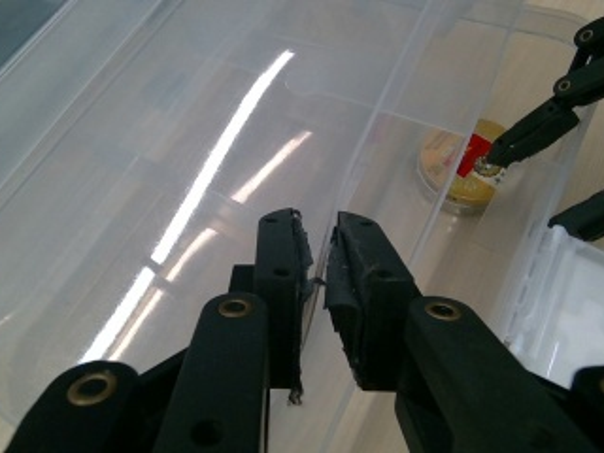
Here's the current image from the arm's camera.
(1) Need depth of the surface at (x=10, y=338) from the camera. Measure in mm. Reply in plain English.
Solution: The estimated depth of the surface at (x=10, y=338) from the camera is 279 millimetres.
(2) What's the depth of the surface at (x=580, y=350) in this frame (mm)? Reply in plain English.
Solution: The picture puts the surface at (x=580, y=350) at a depth of 191 millimetres.
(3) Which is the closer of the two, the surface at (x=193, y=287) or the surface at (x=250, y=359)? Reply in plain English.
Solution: Weighing the surface at (x=193, y=287) against the surface at (x=250, y=359) for camera distance, the nearer is the surface at (x=250, y=359).
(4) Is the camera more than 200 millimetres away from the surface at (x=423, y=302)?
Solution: no
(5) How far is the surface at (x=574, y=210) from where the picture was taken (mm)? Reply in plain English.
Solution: Relative to the camera, the surface at (x=574, y=210) sits at a depth of 193 millimetres.
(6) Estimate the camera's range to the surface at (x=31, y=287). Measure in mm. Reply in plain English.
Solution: The surface at (x=31, y=287) lies at roughly 297 millimetres from the camera.
